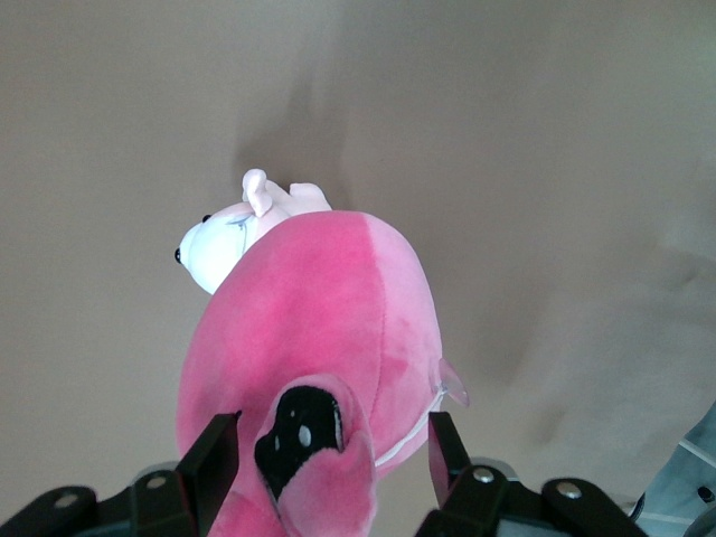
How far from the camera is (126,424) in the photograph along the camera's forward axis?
64.6 cm

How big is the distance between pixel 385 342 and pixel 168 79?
1.456ft

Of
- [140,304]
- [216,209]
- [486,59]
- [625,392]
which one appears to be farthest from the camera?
[625,392]

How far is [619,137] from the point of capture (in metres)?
0.522

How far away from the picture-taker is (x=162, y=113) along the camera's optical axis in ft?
1.571

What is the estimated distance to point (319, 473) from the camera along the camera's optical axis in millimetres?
124

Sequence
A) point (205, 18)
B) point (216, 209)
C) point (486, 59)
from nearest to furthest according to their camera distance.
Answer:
point (205, 18) → point (486, 59) → point (216, 209)

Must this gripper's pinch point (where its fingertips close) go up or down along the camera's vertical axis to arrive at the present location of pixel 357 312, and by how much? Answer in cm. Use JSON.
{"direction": "up", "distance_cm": 4.4}

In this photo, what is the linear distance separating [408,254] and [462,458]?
0.098m

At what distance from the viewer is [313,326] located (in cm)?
16.3

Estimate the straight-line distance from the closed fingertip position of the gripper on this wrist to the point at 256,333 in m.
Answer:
0.046

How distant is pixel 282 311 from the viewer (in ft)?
0.554

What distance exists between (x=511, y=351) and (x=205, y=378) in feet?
1.819

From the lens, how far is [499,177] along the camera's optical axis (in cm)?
53.3

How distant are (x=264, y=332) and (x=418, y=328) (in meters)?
0.060

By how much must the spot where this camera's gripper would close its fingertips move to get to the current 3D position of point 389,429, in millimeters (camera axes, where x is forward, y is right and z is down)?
(-12, 21, -4)

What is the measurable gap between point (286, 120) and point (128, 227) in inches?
9.30

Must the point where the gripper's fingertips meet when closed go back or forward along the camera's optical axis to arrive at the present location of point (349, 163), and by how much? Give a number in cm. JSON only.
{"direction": "forward", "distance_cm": 35.1}

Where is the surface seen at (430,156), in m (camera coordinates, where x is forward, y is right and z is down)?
(0.518, 0.083, -0.137)

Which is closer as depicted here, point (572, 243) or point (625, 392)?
point (572, 243)

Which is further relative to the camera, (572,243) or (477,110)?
(572,243)

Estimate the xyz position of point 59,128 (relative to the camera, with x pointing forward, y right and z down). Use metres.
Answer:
(0.478, -0.336, -0.159)

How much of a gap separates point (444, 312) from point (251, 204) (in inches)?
12.99

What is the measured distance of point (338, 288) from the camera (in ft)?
0.557

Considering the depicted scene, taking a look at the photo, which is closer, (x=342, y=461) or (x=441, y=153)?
(x=342, y=461)

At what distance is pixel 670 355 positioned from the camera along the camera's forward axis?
661 mm

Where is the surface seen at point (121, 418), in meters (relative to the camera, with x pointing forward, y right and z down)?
(0.642, -0.358, 0.222)
